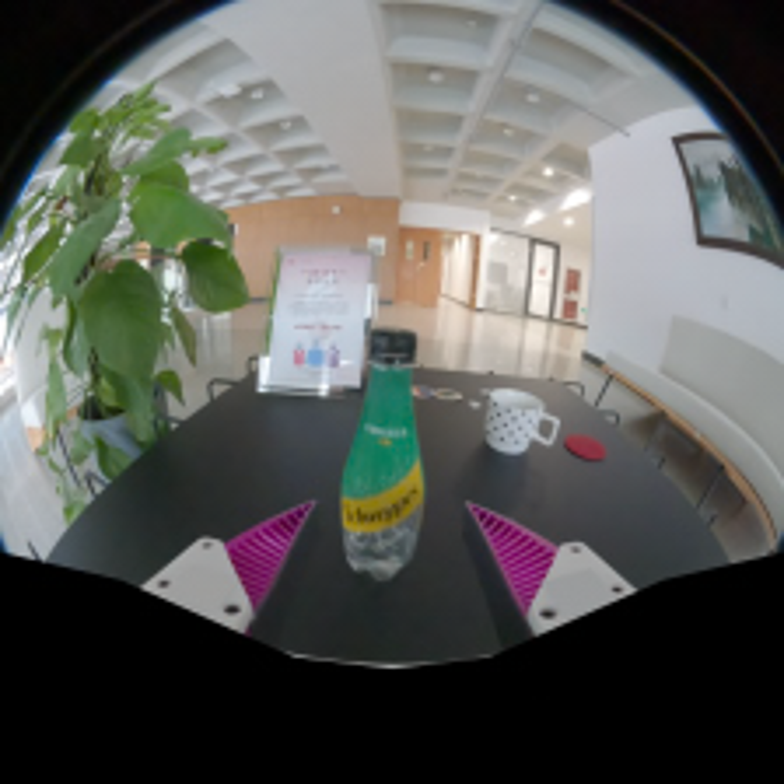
Between the white mug located at (512, 421) and the green bottle located at (383, 491), how far is it (inches)? Round it.
~12 inches
How wide should I open the fingers to get around the green bottle (inches)? Round it.
~2 inches
Say which is nearer to the lens: the white mug or the green bottle.
the green bottle
